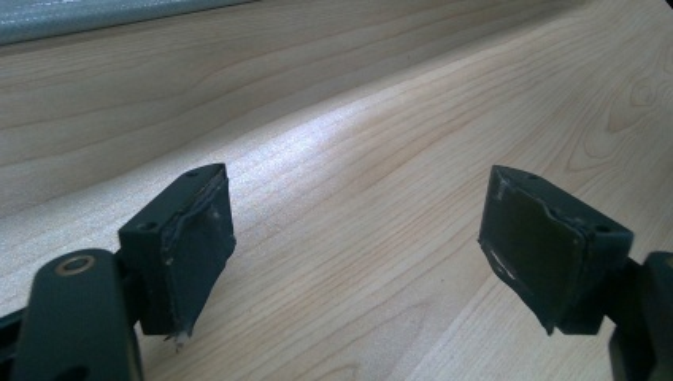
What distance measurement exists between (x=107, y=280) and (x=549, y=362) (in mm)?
180

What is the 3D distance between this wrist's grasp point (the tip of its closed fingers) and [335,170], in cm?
4.2

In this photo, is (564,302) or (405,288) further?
(405,288)

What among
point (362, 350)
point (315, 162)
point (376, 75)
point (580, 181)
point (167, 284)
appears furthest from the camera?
point (580, 181)

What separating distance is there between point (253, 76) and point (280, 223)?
0.066 meters

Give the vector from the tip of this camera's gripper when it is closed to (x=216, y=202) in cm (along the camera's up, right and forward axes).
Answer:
(-0.8, -3.6, -1.8)

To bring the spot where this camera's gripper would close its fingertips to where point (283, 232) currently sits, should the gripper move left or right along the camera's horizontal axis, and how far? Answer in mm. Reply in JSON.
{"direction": "left", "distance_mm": 25}

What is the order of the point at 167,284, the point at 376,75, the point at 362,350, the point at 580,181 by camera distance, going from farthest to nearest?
the point at 580,181 > the point at 376,75 > the point at 362,350 > the point at 167,284

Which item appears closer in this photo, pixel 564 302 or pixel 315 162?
pixel 564 302

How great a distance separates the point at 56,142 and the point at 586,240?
15.0 cm

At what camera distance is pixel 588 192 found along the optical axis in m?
0.213

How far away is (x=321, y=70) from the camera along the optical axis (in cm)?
16.5

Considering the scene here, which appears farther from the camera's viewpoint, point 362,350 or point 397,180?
point 397,180

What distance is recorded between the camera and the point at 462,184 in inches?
6.86

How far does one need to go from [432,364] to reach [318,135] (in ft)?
0.343

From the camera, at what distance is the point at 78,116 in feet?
0.384

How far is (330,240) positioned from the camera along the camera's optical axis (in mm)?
137

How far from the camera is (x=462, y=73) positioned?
20.7cm

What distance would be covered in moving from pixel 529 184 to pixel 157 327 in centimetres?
9.2

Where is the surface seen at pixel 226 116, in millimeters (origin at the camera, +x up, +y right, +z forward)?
(30, -44, 138)

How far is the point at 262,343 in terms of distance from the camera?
0.114m

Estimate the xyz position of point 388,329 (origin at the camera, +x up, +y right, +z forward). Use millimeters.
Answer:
(-53, 20, 133)

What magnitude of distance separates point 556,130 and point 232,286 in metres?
0.220

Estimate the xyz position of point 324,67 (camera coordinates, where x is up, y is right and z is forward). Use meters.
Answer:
(0.060, -0.006, 0.167)

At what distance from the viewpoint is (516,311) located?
159 mm

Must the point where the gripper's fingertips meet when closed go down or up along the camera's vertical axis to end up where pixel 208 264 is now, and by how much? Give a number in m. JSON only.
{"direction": "down", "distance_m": 0.023}

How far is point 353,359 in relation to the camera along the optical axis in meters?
0.124
